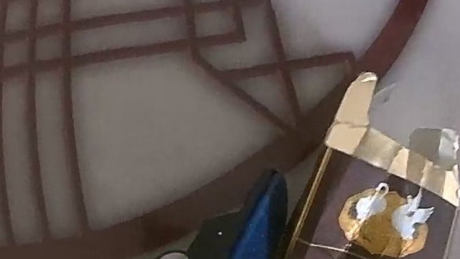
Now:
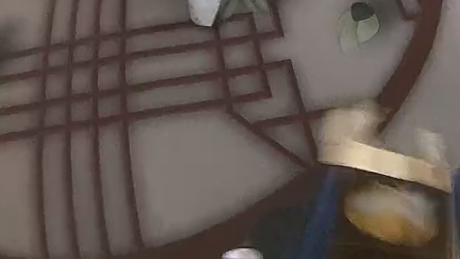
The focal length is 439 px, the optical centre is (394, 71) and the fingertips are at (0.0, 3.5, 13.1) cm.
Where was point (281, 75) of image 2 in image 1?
[258, 13]
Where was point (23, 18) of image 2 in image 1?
out of view
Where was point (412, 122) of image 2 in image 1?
[411, 76]
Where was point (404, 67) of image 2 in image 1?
[400, 12]
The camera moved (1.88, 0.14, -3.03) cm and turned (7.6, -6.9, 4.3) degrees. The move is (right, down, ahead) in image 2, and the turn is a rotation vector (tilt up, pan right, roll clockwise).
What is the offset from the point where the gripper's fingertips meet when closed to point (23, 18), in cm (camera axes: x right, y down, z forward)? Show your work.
Match in image 1: out of view, so can't triangulate
Depth by eye ≈ 16.6 cm
Right of the camera ≈ -19.3 cm
Down from the camera ≈ -2.8 cm
From the fingertips = (right, down, depth) - fingertips = (-19.3, -2.8, 16.6) - (0.0, 3.5, 13.1) = (-19.3, -6.3, 3.5) cm
Would the fingertips close on that exact spot? no
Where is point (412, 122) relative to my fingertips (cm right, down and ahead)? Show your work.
Match in image 1: (411, 76)
Lens distortion: small
With the camera's turn undone = (411, 76) rotated by (-7.6, 6.9, -4.3) degrees = (467, 132)
Parallax in x = 467 - 412 = 55 px
Pixels from centre = 467 - 394 = 73 px
Depth = (focal length · move right - pixels from centre · move ahead) / parallax = (439 · 1.88 - 73 · (-3.03)) / 55 = (825.32 - (-221.19)) / 55 = 1046.51 / 55 = 19.0 cm
Right of the camera = (x - centre x) · depth / focal length = (412 - 394) · 19.0 / 439 = 0.8 cm
Down from the camera = (y - centre y) · depth / focal length = (122 - 71) · 19.0 / 439 = 2.2 cm
From the fingertips = (right, down, depth) - fingertips = (0.8, 2.2, 19.0) - (0.0, 3.5, 13.1) = (0.8, -1.3, 5.9) cm
Would the fingertips close on that exact spot? no
